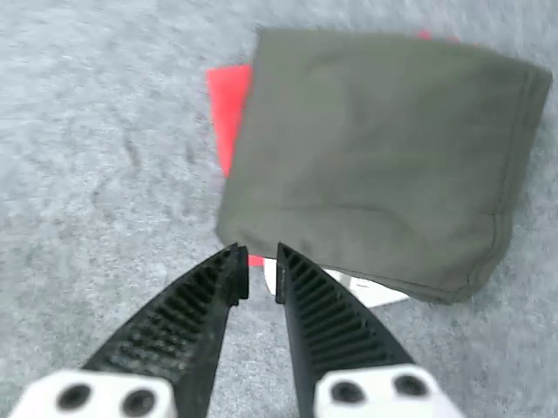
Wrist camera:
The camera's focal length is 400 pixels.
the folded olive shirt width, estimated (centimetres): 19.4
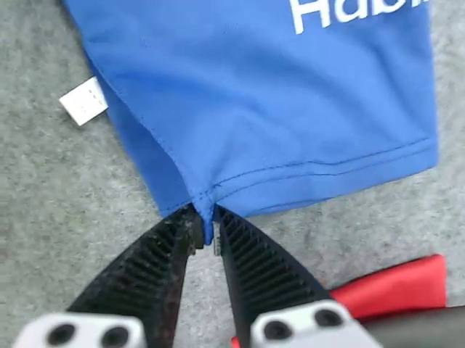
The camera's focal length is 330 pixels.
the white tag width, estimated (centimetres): 1.7
